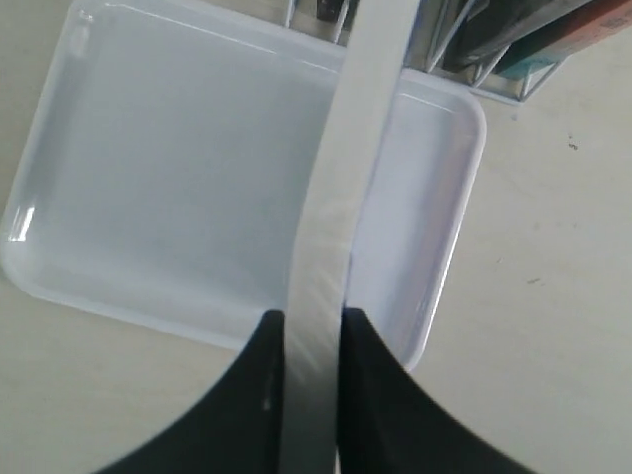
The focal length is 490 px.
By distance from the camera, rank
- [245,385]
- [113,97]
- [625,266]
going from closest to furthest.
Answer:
1. [245,385]
2. [113,97]
3. [625,266]

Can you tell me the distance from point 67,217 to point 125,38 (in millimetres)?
109

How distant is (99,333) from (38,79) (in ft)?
0.495

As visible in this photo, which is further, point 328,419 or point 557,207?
point 557,207

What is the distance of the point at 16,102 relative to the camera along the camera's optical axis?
282 millimetres

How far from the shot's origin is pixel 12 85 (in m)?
0.282

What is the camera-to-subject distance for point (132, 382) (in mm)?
298

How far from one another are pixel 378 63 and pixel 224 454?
0.244 ft

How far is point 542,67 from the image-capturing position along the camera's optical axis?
28.7cm

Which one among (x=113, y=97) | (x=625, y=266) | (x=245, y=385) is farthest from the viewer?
(x=625, y=266)

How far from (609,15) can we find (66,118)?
0.283 meters

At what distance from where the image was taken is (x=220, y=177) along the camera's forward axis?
0.294m

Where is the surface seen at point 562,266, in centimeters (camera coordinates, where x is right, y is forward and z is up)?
(15.8, 31.9, -1.9)

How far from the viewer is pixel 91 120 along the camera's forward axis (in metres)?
0.286

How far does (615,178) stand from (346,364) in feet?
0.970

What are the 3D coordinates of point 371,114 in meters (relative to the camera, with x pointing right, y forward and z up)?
(0.011, 0.097, 0.024)

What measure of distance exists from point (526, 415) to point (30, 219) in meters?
0.325

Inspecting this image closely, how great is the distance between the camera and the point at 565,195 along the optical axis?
31.6cm

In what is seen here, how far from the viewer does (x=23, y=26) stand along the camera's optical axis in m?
0.281

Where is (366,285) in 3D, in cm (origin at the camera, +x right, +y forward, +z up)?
(3.1, 30.7, -3.0)

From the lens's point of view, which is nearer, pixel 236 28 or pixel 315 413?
pixel 315 413

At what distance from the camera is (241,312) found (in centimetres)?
30.0

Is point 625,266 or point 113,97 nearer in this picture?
point 113,97
